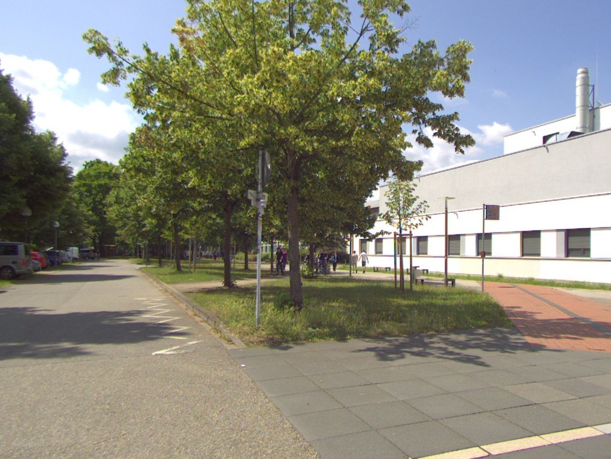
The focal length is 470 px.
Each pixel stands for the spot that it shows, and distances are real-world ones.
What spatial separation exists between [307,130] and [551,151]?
80.2 ft

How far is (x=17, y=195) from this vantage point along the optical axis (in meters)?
27.2

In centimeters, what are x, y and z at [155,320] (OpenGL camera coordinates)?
(-286, -167, -914)

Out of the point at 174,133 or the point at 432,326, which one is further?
the point at 174,133

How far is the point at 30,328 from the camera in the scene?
8420 millimetres

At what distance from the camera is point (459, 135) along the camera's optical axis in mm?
9467

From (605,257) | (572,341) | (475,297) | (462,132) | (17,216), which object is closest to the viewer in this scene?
(572,341)

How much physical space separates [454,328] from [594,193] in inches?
802

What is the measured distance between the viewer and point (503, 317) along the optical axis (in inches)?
361

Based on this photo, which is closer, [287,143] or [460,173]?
[287,143]

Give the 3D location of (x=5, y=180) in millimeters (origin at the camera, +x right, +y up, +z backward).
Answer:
(-16758, 2623, -27256)

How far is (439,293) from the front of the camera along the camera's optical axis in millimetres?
13897

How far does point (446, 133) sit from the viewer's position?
973cm

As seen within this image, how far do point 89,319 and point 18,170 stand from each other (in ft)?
74.7

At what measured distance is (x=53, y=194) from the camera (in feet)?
97.3

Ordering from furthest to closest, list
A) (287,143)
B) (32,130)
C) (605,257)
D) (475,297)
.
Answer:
(32,130) → (605,257) → (475,297) → (287,143)

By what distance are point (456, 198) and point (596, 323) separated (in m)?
29.9

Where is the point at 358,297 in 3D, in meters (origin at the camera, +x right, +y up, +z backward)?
(1.45, -1.77, -12.75)

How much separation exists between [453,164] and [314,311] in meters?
31.7

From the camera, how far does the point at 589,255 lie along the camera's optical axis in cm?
2388

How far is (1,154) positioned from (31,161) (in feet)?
12.9

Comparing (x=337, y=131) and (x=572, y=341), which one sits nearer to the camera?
(x=572, y=341)

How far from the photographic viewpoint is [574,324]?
8.43 m
